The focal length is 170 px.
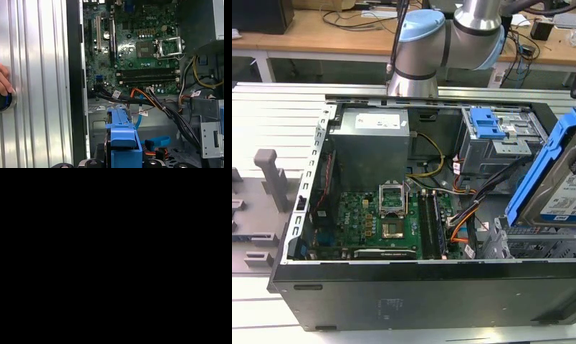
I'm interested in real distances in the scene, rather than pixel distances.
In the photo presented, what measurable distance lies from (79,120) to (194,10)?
32.8 cm

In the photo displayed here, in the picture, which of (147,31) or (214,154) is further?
(147,31)

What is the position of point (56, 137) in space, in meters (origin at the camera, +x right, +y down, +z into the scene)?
(-0.146, 0.140, 0.434)

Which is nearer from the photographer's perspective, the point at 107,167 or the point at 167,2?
the point at 107,167

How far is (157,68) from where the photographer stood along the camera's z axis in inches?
16.87

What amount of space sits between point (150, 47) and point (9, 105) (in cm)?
38.7

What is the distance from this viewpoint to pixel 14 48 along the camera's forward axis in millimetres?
447

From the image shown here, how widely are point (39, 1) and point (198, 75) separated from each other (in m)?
0.47

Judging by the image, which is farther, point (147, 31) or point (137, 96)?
point (147, 31)

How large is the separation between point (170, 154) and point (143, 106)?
0.14 meters

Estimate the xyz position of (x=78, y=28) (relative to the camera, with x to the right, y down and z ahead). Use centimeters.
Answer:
(-5.5, -9.1, 27.7)

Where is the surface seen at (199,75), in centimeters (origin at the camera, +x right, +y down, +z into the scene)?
(23.1, -2.2, 44.5)

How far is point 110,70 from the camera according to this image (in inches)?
16.90

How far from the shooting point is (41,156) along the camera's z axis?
1.411 ft

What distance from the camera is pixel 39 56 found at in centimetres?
44.7

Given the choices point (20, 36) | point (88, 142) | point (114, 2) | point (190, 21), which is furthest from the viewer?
point (20, 36)

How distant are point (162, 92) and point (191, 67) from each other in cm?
9.9

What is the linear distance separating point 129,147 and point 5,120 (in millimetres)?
434

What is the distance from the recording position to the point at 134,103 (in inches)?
14.89

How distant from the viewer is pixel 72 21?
0.28 meters

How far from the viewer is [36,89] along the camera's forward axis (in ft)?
1.45

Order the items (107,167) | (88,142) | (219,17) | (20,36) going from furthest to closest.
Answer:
(20,36)
(219,17)
(88,142)
(107,167)

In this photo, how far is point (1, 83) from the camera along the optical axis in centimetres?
39.0
